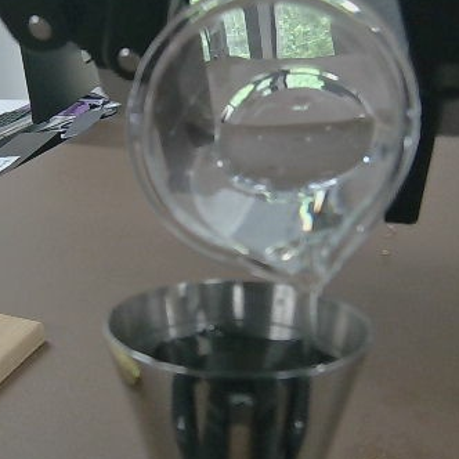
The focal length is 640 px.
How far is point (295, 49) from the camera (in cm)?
11.7
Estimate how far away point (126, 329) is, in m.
0.121
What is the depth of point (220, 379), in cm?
9.4
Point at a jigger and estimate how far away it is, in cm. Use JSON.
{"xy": [249, 389], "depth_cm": 9.4}
